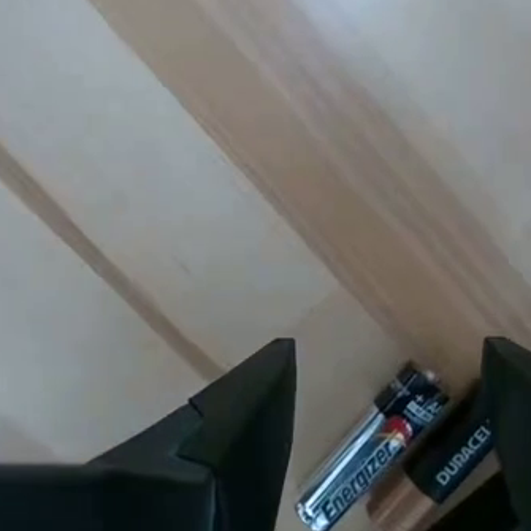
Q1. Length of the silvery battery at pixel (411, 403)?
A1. 5 cm

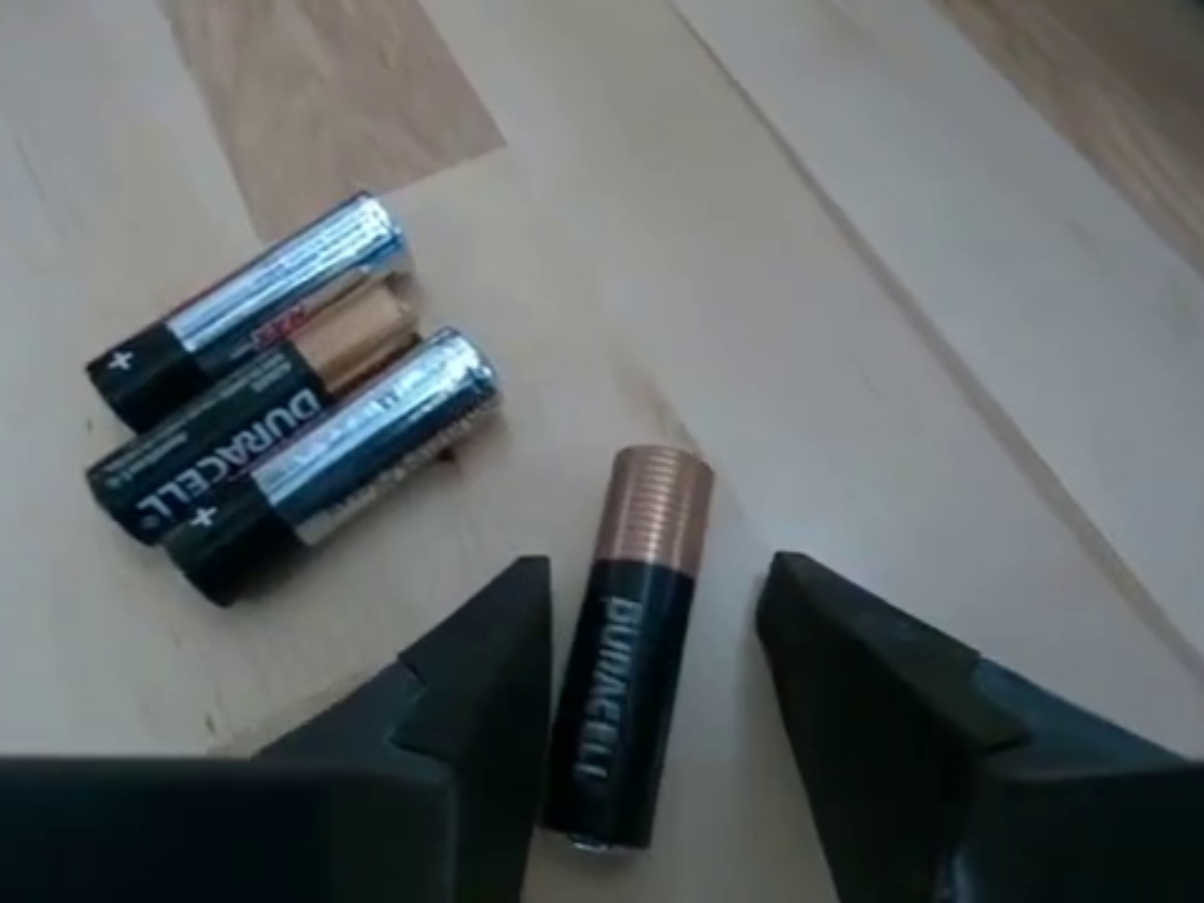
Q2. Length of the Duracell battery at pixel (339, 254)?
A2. 5 cm

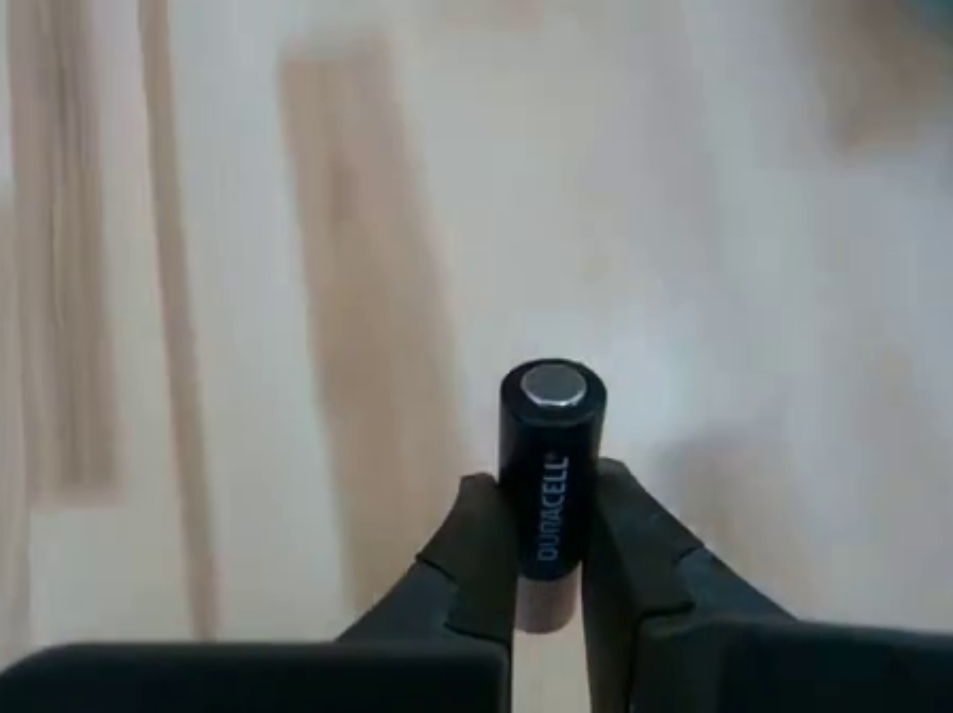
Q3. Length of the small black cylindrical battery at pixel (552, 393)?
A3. 3 cm

